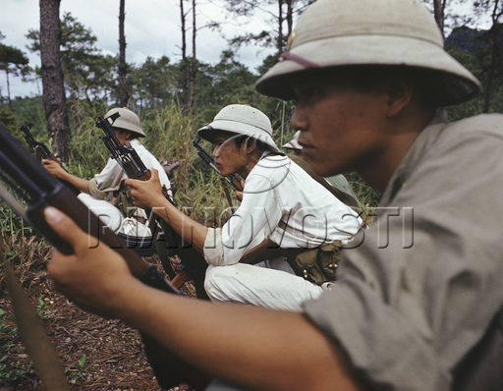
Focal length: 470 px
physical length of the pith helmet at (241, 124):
0.3 meters
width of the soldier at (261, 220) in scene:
0.5 meters
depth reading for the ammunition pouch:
1.7 meters
